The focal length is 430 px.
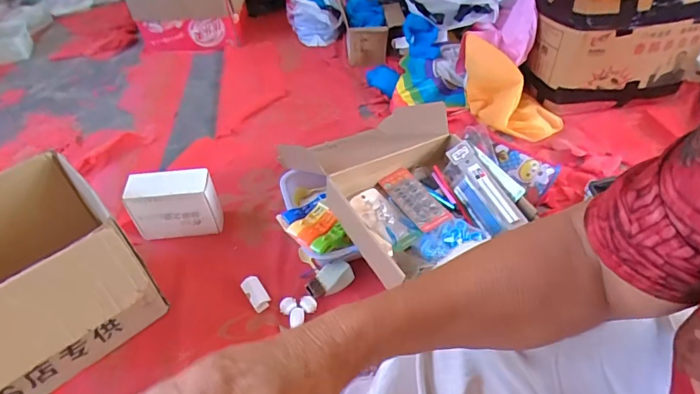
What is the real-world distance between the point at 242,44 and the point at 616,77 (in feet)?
4.052

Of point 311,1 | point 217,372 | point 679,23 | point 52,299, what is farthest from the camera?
point 311,1

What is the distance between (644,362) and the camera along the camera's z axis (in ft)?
1.048

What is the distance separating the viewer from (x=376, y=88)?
55.19 inches

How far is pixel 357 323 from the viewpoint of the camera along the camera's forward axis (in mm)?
256

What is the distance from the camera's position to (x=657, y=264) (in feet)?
0.824

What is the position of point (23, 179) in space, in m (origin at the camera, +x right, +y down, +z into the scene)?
(-0.607, -0.033, 0.809)

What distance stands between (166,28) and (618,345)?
5.619 ft

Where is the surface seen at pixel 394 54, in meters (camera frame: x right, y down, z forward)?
(0.157, -0.499, 1.529)

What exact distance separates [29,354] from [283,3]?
4.533 feet

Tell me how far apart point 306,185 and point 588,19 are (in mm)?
833

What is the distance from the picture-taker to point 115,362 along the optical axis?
2.572ft

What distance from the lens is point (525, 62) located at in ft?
4.243

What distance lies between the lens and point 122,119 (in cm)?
138.7

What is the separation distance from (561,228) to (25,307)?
2.258 ft

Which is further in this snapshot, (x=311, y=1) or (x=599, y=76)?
(x=311, y=1)

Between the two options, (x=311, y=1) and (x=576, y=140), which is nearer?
(x=576, y=140)

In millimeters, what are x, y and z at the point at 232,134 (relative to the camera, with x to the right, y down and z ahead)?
(-338, -178, 1246)

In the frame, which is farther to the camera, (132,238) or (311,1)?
(311,1)

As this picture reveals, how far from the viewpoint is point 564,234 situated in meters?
0.298

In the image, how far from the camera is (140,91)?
1.350 meters

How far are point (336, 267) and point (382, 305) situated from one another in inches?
24.02

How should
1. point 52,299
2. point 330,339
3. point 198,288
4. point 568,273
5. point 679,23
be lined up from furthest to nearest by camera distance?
point 679,23 > point 198,288 > point 52,299 > point 568,273 > point 330,339
